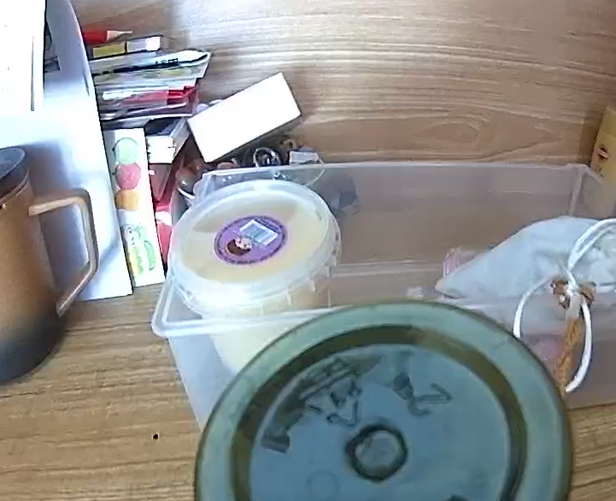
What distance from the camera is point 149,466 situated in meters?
0.220

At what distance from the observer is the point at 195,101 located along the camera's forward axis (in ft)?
1.080

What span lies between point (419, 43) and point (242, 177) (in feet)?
0.632

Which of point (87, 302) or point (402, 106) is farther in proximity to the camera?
point (402, 106)

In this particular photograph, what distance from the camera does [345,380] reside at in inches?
3.01

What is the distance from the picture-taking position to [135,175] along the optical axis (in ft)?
1.051

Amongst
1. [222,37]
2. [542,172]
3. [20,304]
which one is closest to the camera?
[20,304]

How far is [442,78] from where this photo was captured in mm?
418

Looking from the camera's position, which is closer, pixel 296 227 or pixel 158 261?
pixel 296 227

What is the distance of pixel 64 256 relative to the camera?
306 millimetres

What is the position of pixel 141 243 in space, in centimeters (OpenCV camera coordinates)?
(-11.2, -0.8, 34.1)

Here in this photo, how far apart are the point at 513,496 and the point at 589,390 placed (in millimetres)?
204

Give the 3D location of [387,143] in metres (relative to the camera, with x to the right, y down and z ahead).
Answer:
(0.065, -0.092, 0.440)

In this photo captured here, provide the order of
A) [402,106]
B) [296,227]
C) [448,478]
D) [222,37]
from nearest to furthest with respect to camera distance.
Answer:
[448,478], [296,227], [222,37], [402,106]

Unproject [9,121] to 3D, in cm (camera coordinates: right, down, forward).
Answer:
(-18.5, -8.4, 27.8)

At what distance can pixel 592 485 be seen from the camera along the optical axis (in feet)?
0.627

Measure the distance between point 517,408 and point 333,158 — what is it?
1.283ft

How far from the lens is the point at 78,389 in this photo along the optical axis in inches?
10.53

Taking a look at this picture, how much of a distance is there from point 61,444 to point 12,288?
87 mm

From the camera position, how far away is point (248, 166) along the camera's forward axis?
360 mm

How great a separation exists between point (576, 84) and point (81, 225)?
1.370 ft

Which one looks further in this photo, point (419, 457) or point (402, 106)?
point (402, 106)

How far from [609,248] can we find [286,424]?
19.1cm
